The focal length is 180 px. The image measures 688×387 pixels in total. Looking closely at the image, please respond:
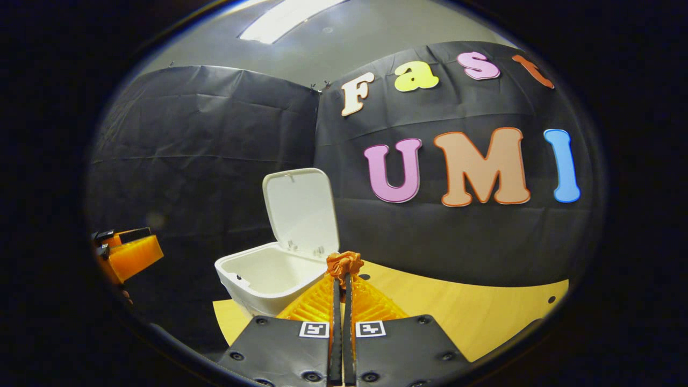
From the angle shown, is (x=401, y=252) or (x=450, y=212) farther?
(x=401, y=252)

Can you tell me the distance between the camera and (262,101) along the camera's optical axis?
2.899 feet

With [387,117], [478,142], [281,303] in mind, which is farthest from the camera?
[387,117]

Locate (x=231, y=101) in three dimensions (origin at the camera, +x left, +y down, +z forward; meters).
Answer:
(0.664, -0.769, 0.744)

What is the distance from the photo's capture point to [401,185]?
73.9 cm

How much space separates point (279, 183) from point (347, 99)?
96.6 centimetres

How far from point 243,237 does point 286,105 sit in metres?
1.052

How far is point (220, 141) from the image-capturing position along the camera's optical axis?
774 mm

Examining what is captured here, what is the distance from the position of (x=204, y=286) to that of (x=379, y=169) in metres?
1.262

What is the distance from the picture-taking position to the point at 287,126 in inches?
41.47

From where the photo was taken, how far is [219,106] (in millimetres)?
703

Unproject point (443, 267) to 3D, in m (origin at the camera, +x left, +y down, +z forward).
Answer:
(-0.427, 0.266, 0.594)

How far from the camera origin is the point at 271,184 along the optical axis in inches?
16.31

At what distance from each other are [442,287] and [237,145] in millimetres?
1258

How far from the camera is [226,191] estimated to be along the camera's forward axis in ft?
2.722

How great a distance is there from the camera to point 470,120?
44.6cm

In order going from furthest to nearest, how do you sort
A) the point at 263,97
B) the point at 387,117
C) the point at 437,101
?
the point at 263,97 → the point at 387,117 → the point at 437,101

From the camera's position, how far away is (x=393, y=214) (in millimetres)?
779

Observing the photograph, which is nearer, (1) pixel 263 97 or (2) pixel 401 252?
(2) pixel 401 252

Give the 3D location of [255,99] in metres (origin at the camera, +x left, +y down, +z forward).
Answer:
(0.545, -0.821, 0.840)

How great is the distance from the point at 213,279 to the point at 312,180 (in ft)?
3.243

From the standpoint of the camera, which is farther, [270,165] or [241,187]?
[270,165]

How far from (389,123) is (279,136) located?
699mm
